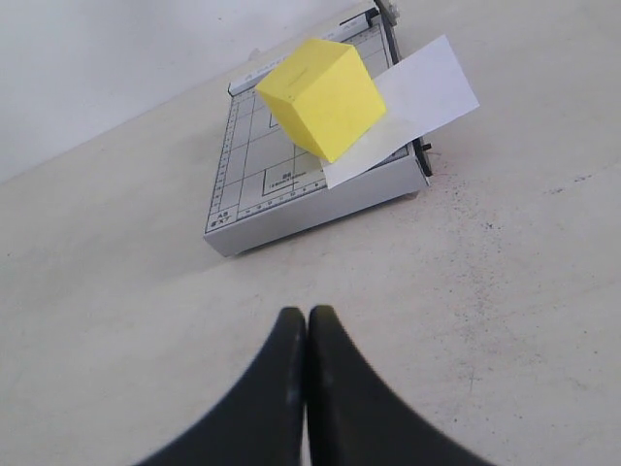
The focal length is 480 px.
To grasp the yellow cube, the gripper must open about 8.0 cm.
